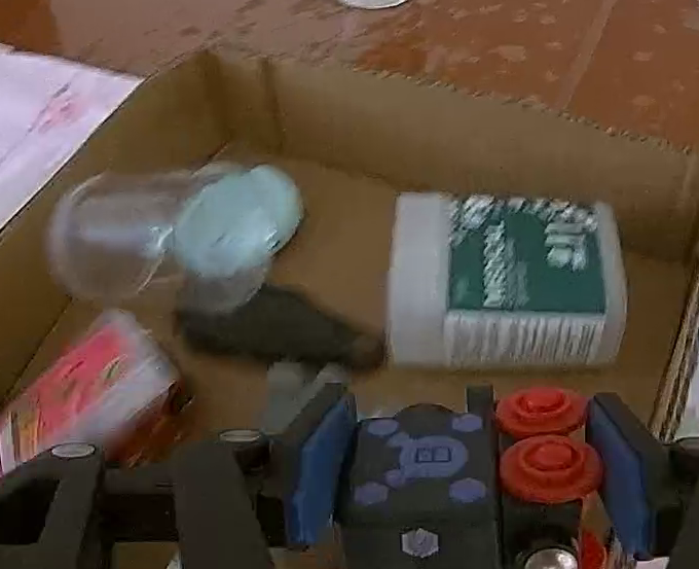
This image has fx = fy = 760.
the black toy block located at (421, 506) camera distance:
11.6 centimetres
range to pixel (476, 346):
26.3 centimetres
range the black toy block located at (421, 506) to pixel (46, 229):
23.7 centimetres
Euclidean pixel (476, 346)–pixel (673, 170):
10.5 centimetres
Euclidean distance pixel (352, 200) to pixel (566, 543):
25.2 centimetres
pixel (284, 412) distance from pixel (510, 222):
10.9 centimetres
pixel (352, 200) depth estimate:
35.5 centimetres
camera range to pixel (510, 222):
27.6 centimetres
